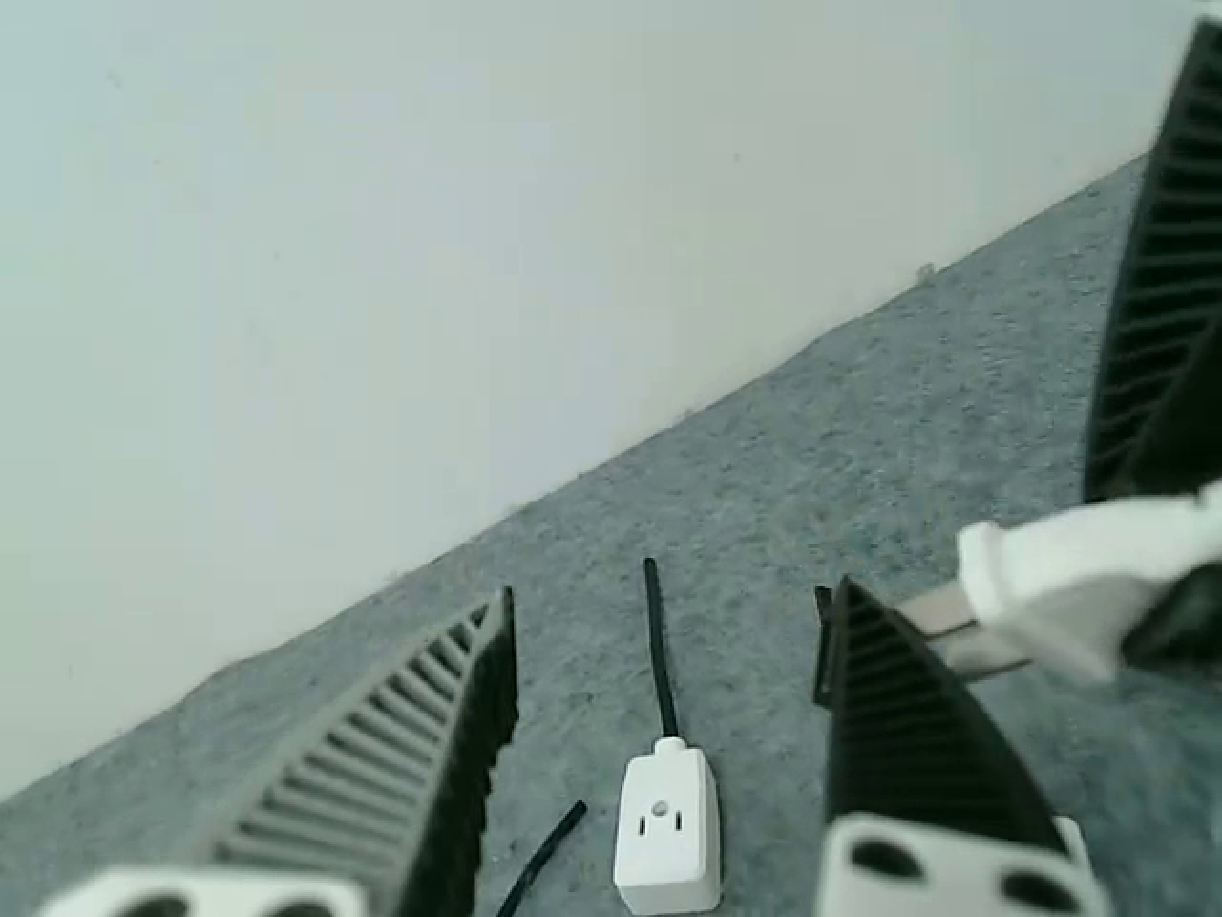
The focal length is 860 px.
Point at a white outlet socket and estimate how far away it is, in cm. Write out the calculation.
Pixel: (667, 841)
Edges: (617, 827), (718, 827)
Size in pixels = 718 - 617 = 101 px
Actual size: about 3.2 cm
Distance = focal length * actual size / size in pixels = 860 * 3.2 / 101 = 27.2 cm
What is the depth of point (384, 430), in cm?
47.9
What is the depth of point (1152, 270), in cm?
10.1
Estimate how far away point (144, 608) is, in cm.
46.1
